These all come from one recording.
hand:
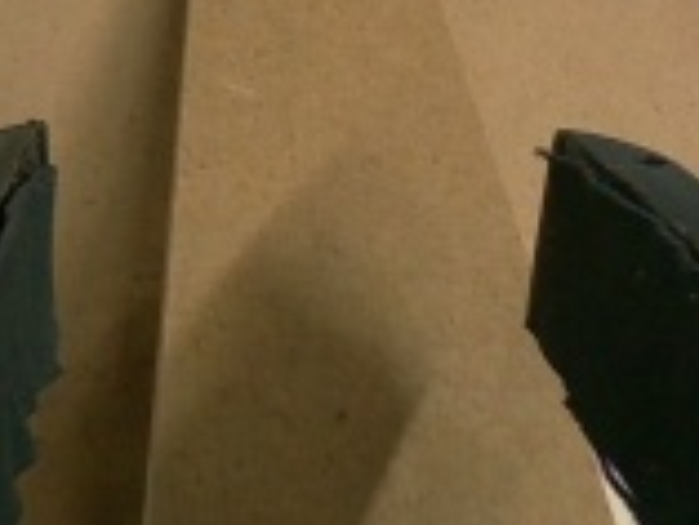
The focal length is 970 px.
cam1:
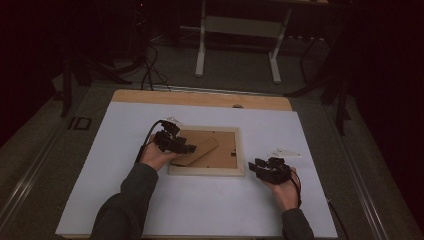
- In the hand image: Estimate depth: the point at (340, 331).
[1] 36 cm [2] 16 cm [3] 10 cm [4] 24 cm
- 3
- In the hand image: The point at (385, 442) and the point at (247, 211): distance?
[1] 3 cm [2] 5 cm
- 1
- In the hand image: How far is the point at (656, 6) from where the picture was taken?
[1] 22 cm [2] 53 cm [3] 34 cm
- 1
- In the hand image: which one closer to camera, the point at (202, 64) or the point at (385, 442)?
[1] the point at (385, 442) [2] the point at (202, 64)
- 1
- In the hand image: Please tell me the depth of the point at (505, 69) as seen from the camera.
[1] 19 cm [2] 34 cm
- 1
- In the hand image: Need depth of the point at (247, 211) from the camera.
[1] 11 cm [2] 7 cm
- 1
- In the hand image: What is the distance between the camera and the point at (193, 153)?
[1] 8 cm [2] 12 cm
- 2
